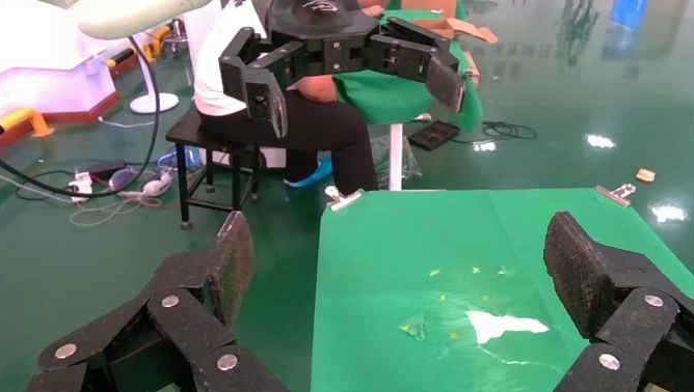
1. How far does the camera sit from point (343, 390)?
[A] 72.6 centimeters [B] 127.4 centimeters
A
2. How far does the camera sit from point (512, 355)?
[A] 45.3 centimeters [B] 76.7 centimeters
B
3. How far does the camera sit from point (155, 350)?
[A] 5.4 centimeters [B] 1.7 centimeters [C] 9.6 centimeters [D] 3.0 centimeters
C
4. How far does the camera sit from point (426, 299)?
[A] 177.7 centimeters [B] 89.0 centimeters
B
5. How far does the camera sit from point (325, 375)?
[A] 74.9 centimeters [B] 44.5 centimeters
A
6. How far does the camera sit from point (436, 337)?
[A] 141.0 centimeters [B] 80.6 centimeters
B
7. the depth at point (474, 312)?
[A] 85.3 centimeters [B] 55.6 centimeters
A
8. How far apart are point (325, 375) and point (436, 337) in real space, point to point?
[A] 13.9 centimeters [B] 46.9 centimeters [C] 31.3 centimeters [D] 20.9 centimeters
D
